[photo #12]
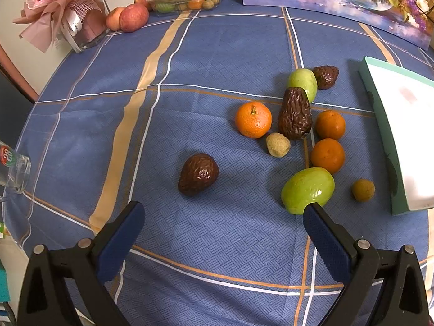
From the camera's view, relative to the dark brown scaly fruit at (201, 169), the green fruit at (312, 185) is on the right.
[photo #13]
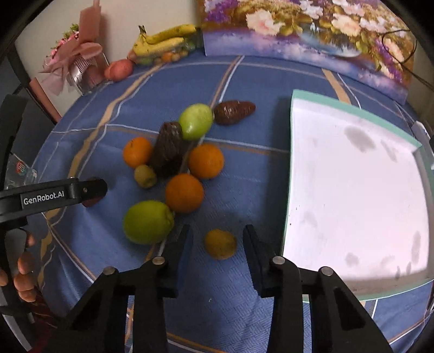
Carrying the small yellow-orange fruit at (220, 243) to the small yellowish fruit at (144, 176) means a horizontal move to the left in the frame.
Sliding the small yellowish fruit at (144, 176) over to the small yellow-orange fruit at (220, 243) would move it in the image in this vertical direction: down.
